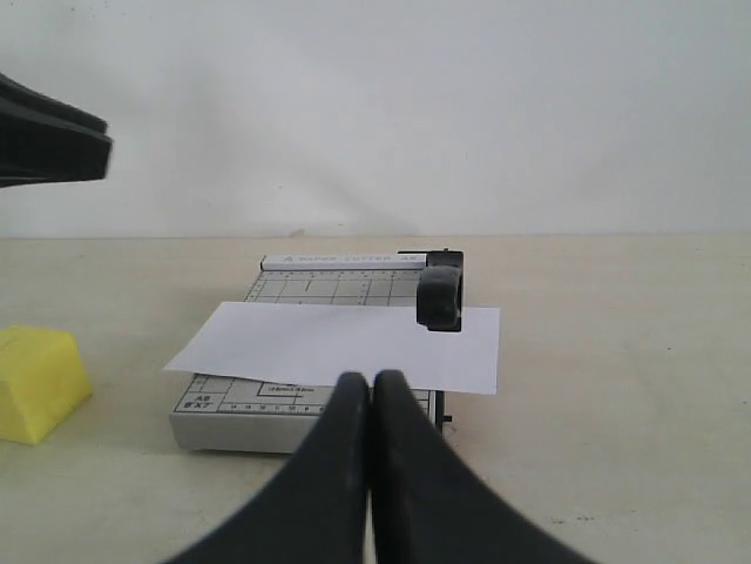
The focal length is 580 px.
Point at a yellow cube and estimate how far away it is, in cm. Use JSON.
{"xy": [42, 373], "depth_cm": 43.0}
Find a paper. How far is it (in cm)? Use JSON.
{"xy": [279, 343], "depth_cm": 45.5}
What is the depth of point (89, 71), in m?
0.677
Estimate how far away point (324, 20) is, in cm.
61.2
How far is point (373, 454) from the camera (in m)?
0.098
